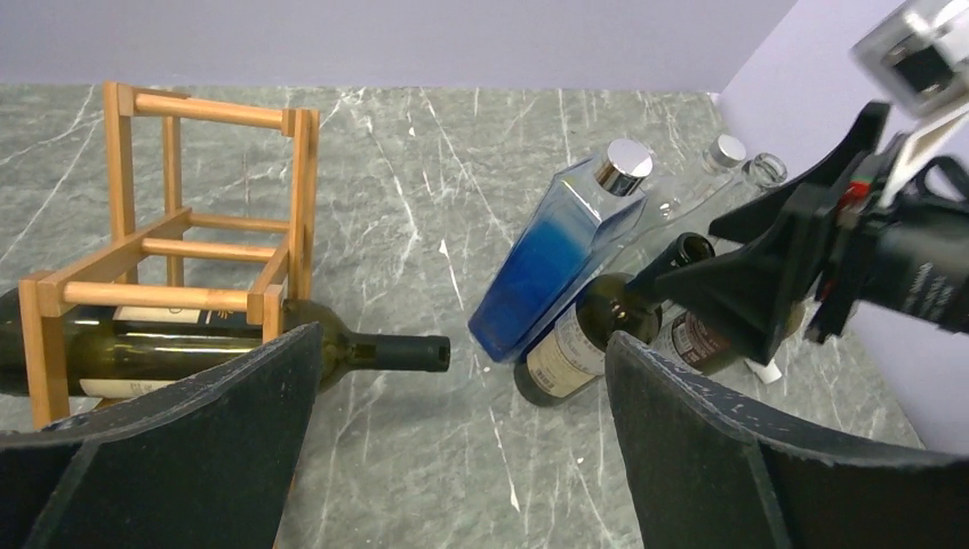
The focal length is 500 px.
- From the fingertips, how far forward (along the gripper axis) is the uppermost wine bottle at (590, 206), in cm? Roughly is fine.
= 17
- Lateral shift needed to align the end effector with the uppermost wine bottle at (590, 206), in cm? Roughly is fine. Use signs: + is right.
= 8
